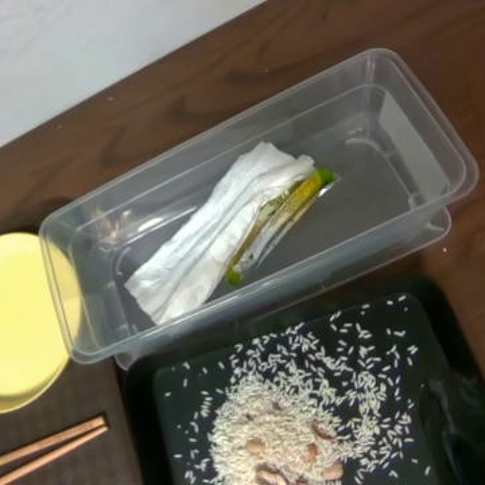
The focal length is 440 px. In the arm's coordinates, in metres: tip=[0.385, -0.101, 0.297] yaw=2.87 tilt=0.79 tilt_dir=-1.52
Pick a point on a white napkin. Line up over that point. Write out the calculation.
White napkin: at (171, 283)
Going straight down, the gripper lands at: (309, 388)
Gap right in the picture: about -0.117 m
Gap up in the picture: about 0.092 m
Picture right, in the arm's axes = (cos(yaw), sin(yaw)) = (cos(2.87), sin(2.87)) = (-0.963, 0.268)
Picture up, in the arm's axes = (-sin(yaw), cos(yaw)) = (-0.268, -0.963)
Move = gap right * picture right + gap up * picture up = -0.117 * (-0.963, 0.268) + 0.092 * (-0.268, -0.963) = (0.088, -0.120) m
Goal = tip + move = (0.385, -0.101) + (0.088, -0.120) = (0.473, -0.221) m
Distance to move = sqrt(0.088^2 + (-0.120)^2) = 0.149 m
Lined up to begin with (within 0.02 m)? 0.149 >= 0.02, so no
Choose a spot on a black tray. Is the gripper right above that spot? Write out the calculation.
Black tray: at (156, 375)
Going straight down, the gripper lands at: (309, 388)
Gap right in the picture: about -0.138 m
Gap up in the picture: about 0.010 m
Picture right, in the arm's axes = (cos(yaw), sin(yaw)) = (cos(2.87), sin(2.87)) = (-0.963, 0.268)
Picture up, in the arm's axes = (-sin(yaw), cos(yaw)) = (-0.268, -0.963)
Move = gap right * picture right + gap up * picture up = -0.138 * (-0.963, 0.268) + 0.010 * (-0.268, -0.963) = (0.130, -0.047) m
Goal = tip + move = (0.385, -0.101) + (0.130, -0.047) = (0.515, -0.148) m
Distance to move = sqrt(0.130^2 + (-0.047)^2) = 0.138 m
Lined up (within 0.02 m)? 0.138 >= 0.02, so no
